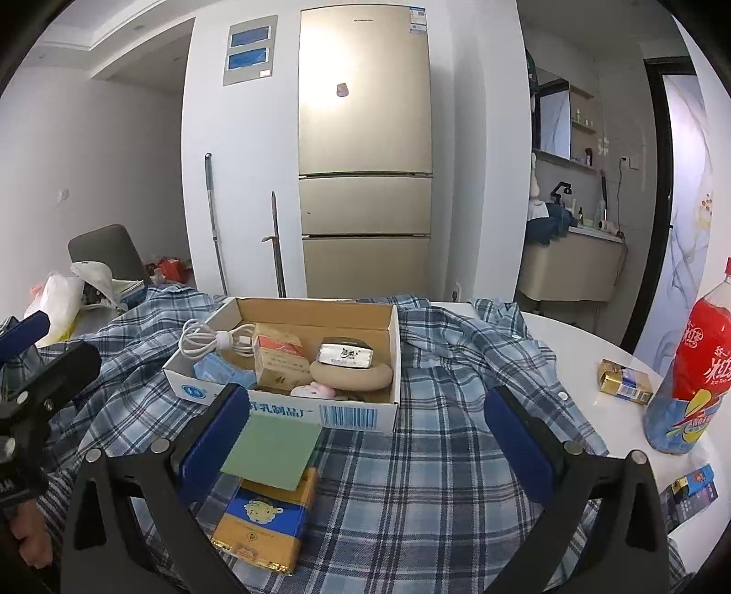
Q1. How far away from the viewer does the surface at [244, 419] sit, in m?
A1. 0.10

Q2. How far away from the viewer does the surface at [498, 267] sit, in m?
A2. 1.22

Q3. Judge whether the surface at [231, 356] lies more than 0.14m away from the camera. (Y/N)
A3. Y

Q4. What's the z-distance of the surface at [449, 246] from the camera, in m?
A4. 1.62

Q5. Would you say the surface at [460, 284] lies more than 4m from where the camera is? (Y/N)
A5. N

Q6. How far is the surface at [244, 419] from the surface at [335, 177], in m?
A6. 1.05

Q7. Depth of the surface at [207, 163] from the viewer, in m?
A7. 1.37

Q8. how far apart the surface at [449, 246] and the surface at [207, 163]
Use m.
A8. 1.59

